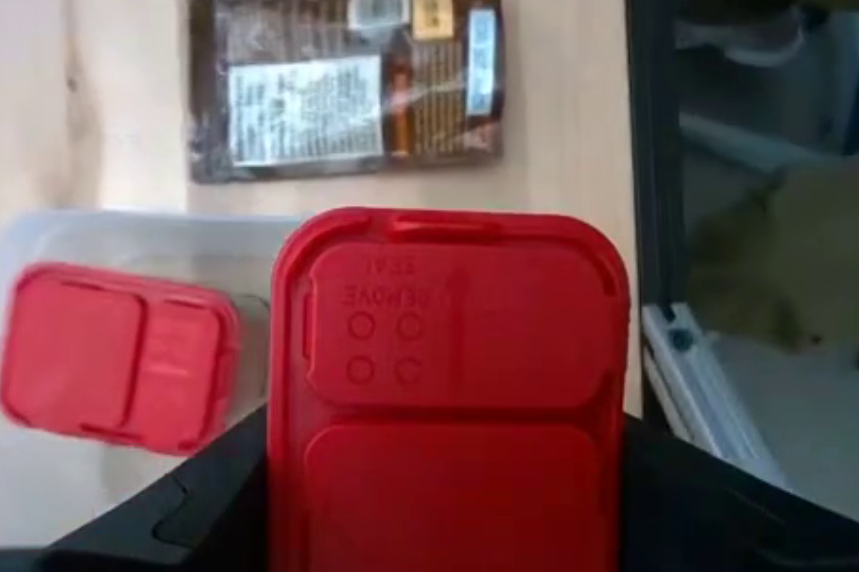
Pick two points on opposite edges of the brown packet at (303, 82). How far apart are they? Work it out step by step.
True size ≈ 12.3 cm
Opposite edges: (192, 85), (502, 77)
Apparent size = √((502 − 192)² + (85 − 77)²) = 310 px
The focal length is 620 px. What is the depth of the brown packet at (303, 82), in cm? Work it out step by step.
Depth = focal length × true size ÷ apparent size = 620 × 12.3 ÷ 310 = 24.6 cm
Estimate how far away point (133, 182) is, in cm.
25.0
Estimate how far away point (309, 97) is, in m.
0.243
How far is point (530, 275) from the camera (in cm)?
7.6
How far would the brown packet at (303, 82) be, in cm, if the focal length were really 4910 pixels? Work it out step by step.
Depth = focal length × true size ÷ apparent size = 4910 × 12.3 ÷ 310 = 194.8 cm
